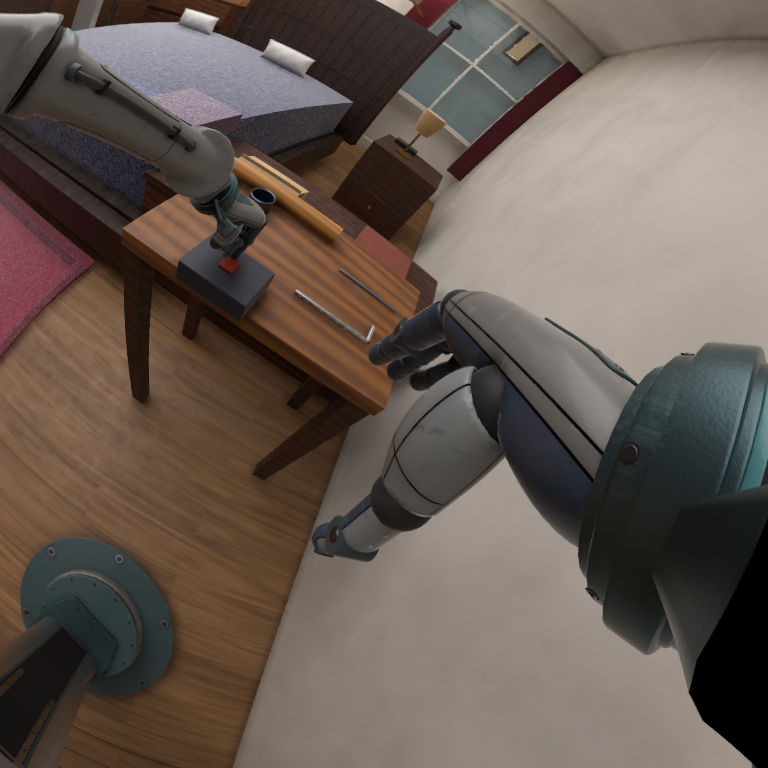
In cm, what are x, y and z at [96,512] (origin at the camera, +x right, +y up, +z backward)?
(-93.0, -41.5, -72.9)

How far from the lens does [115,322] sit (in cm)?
100.3

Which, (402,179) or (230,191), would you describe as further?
(402,179)

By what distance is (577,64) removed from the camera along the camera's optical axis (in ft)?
5.589

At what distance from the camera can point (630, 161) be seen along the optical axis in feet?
2.347

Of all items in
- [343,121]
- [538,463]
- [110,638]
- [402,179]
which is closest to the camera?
[538,463]

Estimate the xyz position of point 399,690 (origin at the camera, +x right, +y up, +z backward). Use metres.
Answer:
(0.029, -0.579, -0.436)

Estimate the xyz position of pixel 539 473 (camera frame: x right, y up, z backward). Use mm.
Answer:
(32, -18, -61)

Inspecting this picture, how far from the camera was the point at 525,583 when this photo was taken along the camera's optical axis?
420mm

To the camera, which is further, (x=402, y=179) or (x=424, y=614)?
(x=402, y=179)

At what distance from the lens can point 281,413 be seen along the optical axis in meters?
1.324

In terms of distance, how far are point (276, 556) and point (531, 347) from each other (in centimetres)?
124.1

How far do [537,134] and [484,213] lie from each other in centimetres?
103.2

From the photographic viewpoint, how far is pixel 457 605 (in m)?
0.492

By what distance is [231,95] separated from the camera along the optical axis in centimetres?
104.6

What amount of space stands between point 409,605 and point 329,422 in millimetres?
430

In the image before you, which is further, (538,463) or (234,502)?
(234,502)

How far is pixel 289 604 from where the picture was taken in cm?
96.5

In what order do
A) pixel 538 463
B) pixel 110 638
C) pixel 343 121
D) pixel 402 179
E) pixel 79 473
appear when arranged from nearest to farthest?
pixel 538 463 → pixel 110 638 → pixel 79 473 → pixel 402 179 → pixel 343 121

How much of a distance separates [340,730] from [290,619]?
51.2 centimetres

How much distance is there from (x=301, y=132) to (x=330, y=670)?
261.0 cm

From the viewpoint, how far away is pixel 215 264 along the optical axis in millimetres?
462

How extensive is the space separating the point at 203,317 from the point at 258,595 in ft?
3.717
